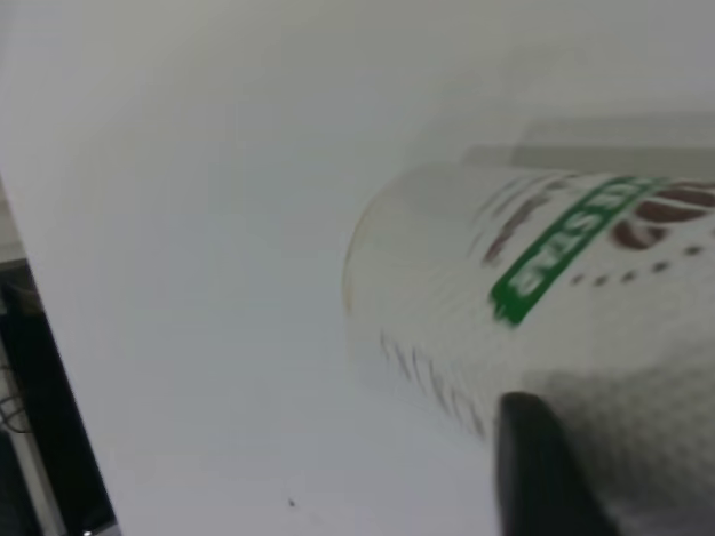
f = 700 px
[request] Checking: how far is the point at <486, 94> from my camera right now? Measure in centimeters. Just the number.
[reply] 21.4
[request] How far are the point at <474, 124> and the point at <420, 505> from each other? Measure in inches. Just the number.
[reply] 6.0
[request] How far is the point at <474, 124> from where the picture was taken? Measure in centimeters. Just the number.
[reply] 21.9
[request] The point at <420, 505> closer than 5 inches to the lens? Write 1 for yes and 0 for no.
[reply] 0
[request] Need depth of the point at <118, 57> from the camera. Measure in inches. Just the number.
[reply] 13.7
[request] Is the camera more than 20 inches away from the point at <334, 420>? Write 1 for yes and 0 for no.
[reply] 0
